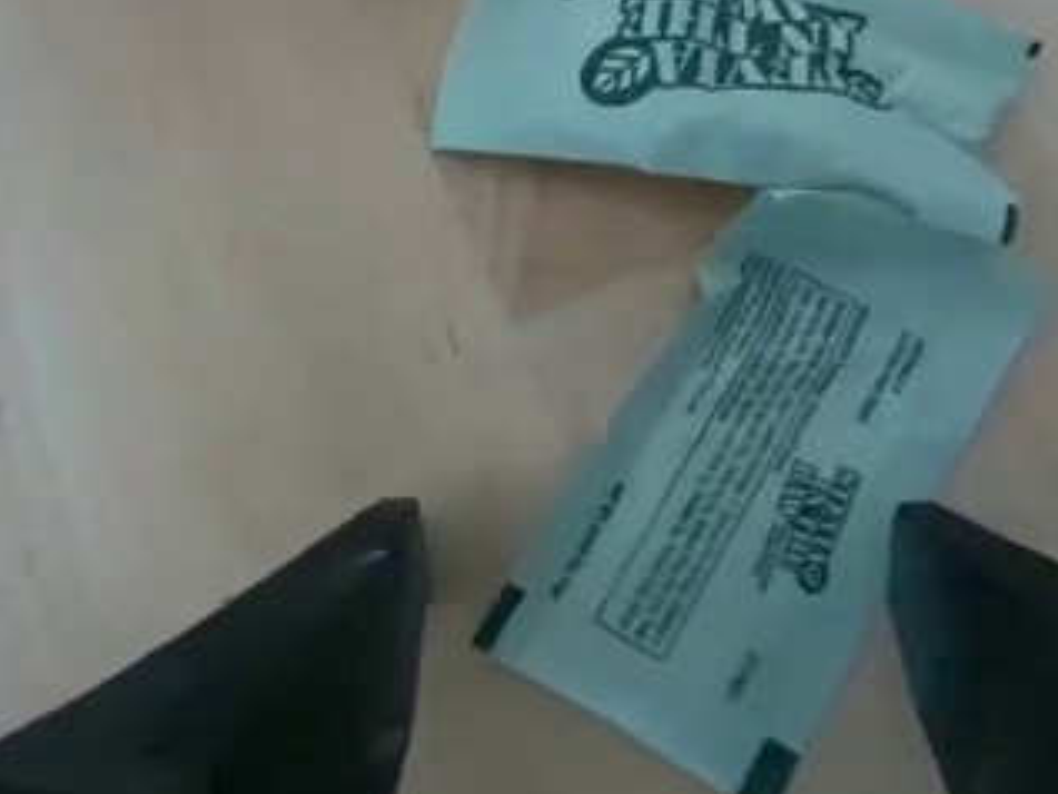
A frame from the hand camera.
Before I pick it up, is the packet at (699, 585) wider than 10mm?
Yes
Longest visible extent of the packet at (699, 585)? Tell me briefly.
Roughly 58mm.
